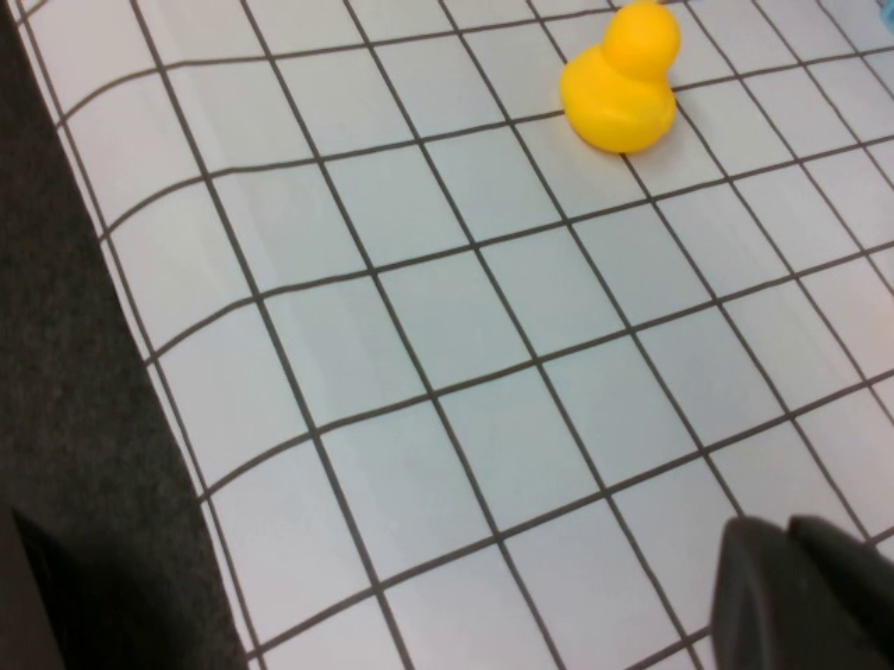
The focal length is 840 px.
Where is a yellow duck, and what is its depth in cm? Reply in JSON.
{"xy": [620, 85], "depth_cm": 31.3}
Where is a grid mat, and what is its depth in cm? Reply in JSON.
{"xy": [419, 349], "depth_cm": 26.2}
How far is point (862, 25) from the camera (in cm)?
41.3
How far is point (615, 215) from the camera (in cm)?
31.1
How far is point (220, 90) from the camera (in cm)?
29.1
